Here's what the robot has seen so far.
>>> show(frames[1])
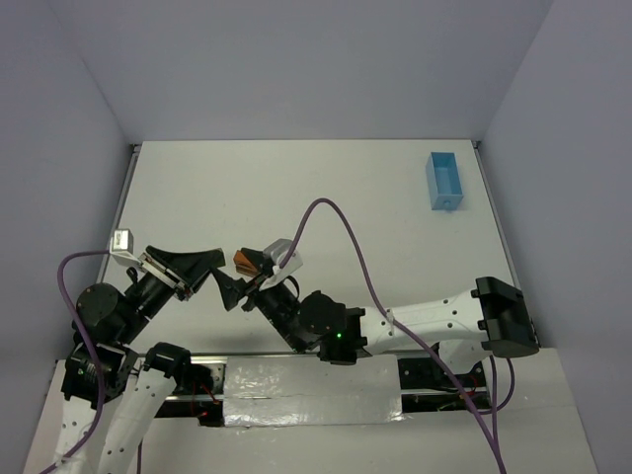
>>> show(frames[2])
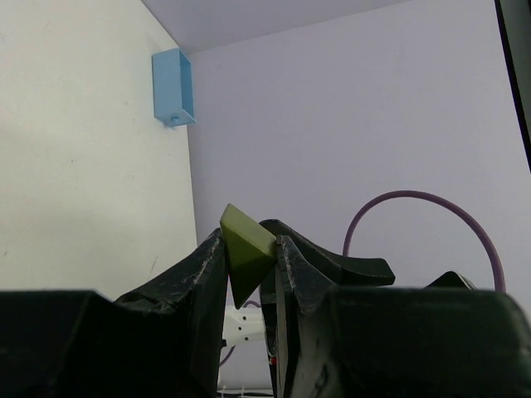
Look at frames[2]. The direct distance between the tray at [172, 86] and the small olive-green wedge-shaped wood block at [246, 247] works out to 28.4 inches.
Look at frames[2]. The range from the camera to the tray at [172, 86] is 29.9 inches.
